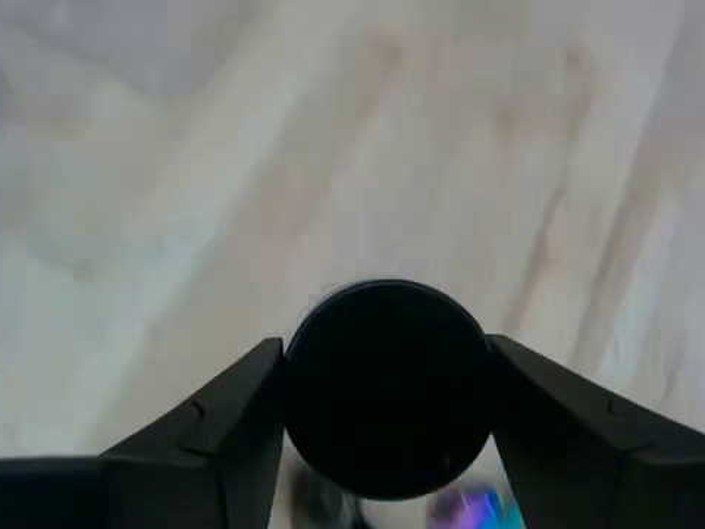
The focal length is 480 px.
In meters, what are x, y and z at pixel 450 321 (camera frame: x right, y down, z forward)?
(0.019, 0.011, 0.093)

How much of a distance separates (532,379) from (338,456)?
3.9 cm

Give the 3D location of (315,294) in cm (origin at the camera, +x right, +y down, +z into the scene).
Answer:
(-2.3, 1.8, 28.9)

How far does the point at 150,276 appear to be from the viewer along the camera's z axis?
273 mm

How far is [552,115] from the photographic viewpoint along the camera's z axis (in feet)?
1.181

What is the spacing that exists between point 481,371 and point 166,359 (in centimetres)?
21.6

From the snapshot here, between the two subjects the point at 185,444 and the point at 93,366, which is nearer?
the point at 185,444

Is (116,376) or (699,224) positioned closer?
(116,376)

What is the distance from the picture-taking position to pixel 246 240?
0.949 feet

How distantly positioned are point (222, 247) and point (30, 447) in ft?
0.478

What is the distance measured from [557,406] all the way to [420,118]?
0.292m

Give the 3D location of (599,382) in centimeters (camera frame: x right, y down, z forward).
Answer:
(16.1, 7.7, 31.3)

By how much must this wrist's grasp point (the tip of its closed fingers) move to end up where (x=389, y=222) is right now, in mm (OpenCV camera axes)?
(18, -47, 202)

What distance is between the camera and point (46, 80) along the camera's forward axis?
0.289 metres

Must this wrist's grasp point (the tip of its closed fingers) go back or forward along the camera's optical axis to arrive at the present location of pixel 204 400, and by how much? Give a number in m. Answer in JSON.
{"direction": "back", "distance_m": 0.036}

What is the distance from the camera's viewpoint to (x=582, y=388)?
7.7cm

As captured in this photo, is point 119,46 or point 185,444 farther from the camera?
point 119,46

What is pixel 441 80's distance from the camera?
1.142ft

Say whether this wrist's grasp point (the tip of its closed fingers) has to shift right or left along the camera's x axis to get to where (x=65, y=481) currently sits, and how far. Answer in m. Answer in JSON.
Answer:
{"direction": "left", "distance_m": 0.028}

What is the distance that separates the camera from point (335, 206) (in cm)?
30.6

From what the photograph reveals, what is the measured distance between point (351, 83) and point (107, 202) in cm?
17.9

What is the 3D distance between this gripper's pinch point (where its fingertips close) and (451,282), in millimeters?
208

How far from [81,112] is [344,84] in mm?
171

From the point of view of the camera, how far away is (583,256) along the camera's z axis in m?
0.334

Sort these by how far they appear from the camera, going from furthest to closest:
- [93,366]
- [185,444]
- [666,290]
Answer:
[666,290] → [93,366] → [185,444]

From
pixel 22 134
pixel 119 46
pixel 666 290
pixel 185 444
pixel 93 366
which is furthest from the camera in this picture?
pixel 666 290

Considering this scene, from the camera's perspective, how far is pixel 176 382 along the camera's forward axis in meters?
0.261
